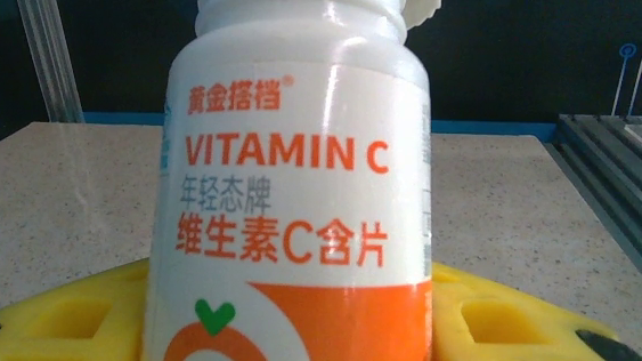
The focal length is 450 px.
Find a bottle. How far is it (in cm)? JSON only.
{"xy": [291, 285], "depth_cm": 4.9}
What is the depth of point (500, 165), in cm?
47.4
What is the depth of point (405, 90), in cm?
6.1
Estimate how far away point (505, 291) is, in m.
0.07
